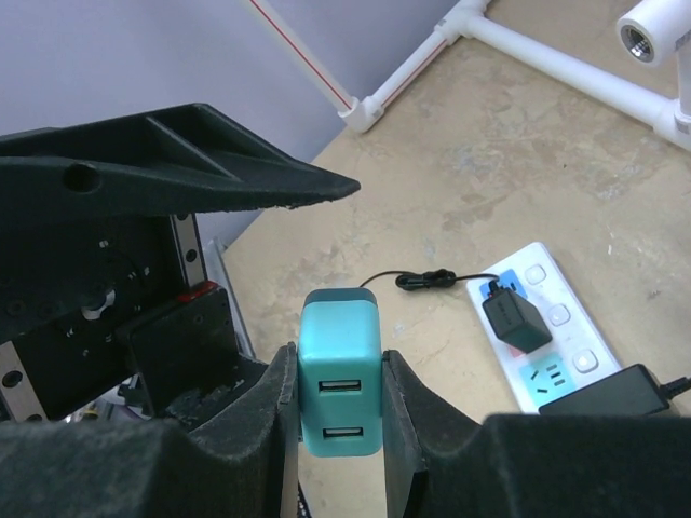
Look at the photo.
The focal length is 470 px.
Measured in 3D, the distance from point x=367, y=325 to point x=121, y=363 is 11.5 centimeters.
The camera sees point x=129, y=85 at a depth of 59.5 centimeters.
Along the camera's viewing axis, point x=121, y=363 is 19.4 centimeters out.
The estimated depth of point x=9, y=84 from the camera is 54.5 centimeters.
The camera is separated from point x=552, y=266 by 39.2 centimeters.
Ranking point x=17, y=36 and point x=276, y=187 by depth, the farther comes out as point x=17, y=36.
Point x=367, y=325 is at a depth of 14.2 centimeters.
